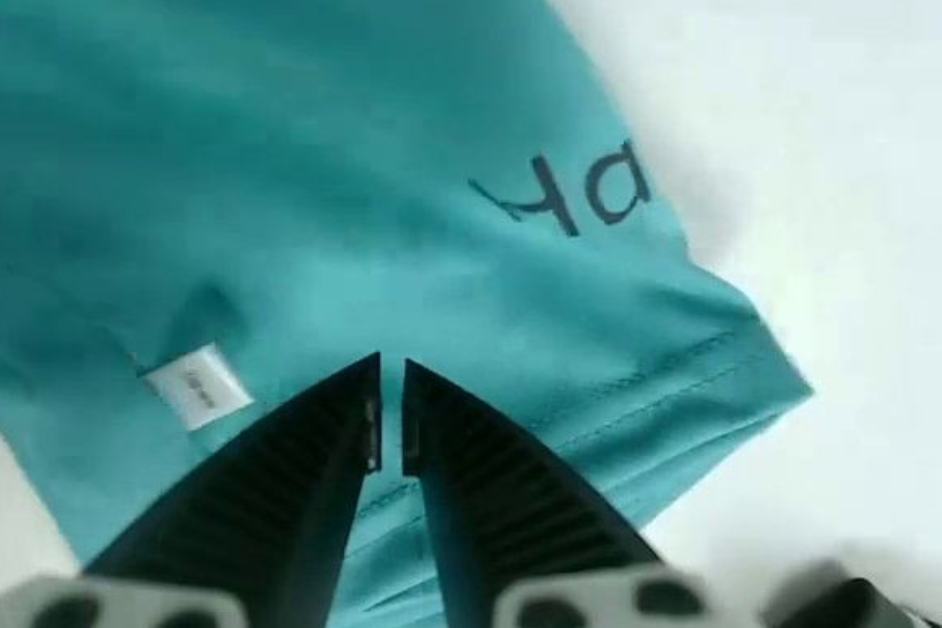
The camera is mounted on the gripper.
Taking depth into account, the teal shirt at [309, 129] and the small white label at [197, 382] are 2.5 in apart.
The real-world width of the small white label at [197, 382] is close to 0.6 in.
